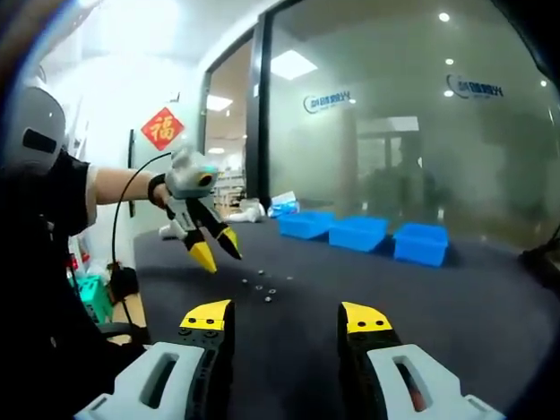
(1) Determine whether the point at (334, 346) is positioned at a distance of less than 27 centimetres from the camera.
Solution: yes
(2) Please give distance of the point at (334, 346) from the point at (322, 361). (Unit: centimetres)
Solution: around 2.3 centimetres
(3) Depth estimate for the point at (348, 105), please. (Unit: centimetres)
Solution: around 64.6 centimetres
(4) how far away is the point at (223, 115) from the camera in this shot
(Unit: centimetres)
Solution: around 143.9 centimetres
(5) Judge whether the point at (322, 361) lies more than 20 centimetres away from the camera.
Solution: no
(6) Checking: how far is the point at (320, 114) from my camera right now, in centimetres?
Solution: around 74.7 centimetres
